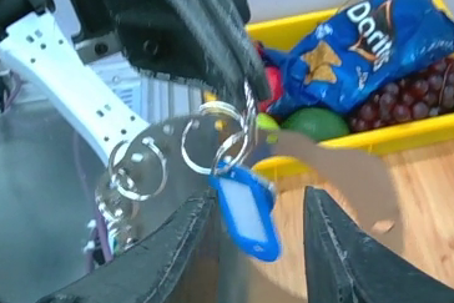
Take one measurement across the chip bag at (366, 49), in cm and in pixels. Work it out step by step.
Actual span ~ 22.2 cm
Edge pixels: (284, 92), (441, 11)
Span in the image = sqrt((441 - 284)**2 + (92 - 11)**2) = 177 px
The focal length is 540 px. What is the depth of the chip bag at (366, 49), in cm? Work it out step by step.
Distance from the camera = focal length * actual span / span in the image = 540 * 22.2 / 177 = 67.7 cm
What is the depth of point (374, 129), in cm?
67.2
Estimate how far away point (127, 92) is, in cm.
77.3
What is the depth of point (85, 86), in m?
0.533
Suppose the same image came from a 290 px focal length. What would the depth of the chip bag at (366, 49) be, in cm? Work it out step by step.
Distance from the camera = focal length * actual span / span in the image = 290 * 22.2 / 177 = 36.4 cm
